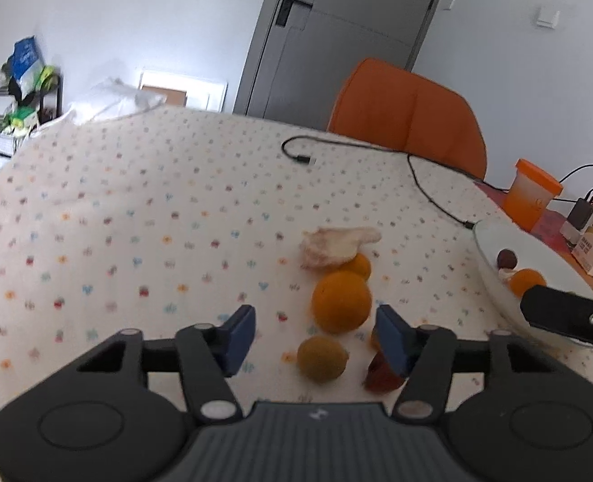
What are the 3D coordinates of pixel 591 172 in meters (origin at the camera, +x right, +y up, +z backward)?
(0.853, 0.193, -0.677)

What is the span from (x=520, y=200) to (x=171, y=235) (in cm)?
55.1

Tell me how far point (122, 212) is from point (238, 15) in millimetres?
1544

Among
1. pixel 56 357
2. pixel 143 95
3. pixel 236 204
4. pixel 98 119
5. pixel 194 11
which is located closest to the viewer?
pixel 56 357

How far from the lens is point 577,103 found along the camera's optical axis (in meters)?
0.700

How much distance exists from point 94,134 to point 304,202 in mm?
266

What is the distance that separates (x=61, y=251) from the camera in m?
0.190

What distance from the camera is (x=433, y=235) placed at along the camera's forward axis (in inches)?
14.20

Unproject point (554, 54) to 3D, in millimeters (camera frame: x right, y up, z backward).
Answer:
(873, 639, -755)

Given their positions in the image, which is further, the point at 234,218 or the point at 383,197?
the point at 383,197

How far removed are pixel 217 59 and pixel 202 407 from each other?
5.700 feet

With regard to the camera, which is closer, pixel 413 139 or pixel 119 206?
pixel 119 206

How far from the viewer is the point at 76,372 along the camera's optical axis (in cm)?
6.6

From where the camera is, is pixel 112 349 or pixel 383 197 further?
pixel 383 197

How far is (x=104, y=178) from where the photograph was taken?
272mm

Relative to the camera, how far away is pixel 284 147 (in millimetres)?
448

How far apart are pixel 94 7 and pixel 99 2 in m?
0.039

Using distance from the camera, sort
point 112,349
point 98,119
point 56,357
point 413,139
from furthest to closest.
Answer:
point 413,139, point 98,119, point 56,357, point 112,349

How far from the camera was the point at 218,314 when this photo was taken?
0.196 metres

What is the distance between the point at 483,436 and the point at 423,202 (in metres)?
0.420

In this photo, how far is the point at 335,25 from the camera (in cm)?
143.7

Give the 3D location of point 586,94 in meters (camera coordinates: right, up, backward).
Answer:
(0.883, 0.447, -0.664)

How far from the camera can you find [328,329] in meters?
0.200
